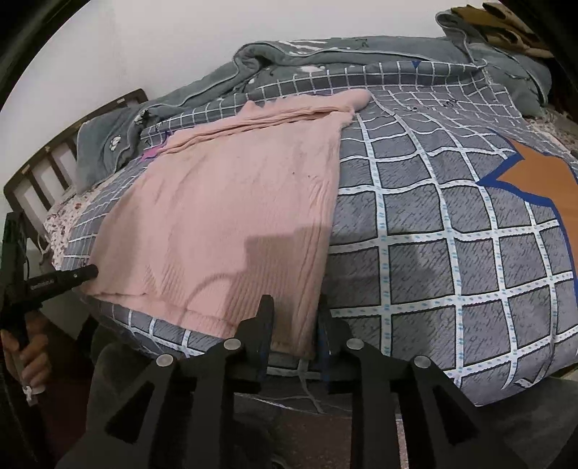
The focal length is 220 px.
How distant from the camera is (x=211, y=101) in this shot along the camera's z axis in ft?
1.692

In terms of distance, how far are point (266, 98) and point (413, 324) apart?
57.6 cm

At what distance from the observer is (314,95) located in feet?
1.444

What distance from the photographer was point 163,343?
133mm

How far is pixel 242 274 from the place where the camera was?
0.131 meters

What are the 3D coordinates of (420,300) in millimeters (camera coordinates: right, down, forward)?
(66, 28, 100)

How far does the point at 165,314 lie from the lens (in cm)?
14.4

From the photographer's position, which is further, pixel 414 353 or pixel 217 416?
pixel 414 353

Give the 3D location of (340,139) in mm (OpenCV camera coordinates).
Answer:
(44, -100, 188)

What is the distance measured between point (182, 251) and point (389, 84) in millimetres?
548

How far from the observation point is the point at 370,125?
0.208 metres

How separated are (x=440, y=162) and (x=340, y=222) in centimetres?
9.4

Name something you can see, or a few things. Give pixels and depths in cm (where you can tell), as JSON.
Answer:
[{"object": "pink knitted sweater", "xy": [235, 216], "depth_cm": 15.7}, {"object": "grey checked bed cover", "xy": [433, 252], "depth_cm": 10.6}, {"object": "wooden headboard", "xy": [54, 158]}, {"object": "grey blanket", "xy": [361, 47]}]

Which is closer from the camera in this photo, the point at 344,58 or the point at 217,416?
the point at 217,416

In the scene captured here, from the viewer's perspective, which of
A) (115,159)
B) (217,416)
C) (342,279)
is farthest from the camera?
(115,159)

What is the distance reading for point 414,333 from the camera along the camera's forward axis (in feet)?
0.309

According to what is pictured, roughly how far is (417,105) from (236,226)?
340 millimetres

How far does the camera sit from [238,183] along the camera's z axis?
0.594ft
